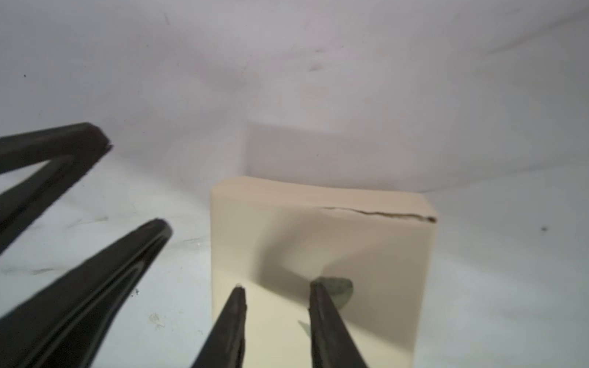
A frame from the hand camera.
The camera's distance to the spot at (118, 300) comes out to 86 millimetres.
In camera coordinates, the spot at (235, 89) has a depth of 130 millimetres.
The z-distance from the camera to the spot at (521, 221) is 117 millimetres.
